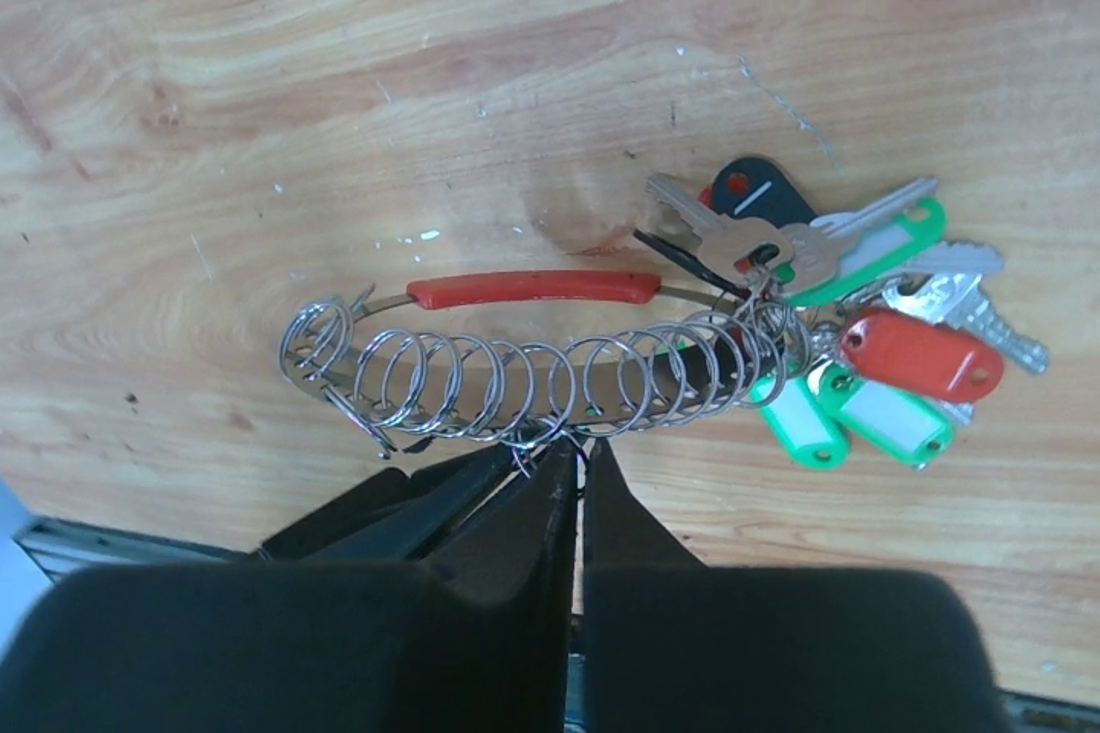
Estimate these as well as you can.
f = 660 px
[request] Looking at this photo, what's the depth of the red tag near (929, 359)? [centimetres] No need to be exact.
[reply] around 19 centimetres
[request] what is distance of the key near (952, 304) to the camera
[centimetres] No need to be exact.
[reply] around 19 centimetres
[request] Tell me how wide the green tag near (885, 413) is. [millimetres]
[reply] around 19 millimetres
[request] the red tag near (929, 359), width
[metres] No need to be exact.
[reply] around 0.02 metres
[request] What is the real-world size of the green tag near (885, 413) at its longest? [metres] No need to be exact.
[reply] around 0.05 metres
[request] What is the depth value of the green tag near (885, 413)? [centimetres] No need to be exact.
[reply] around 21 centimetres
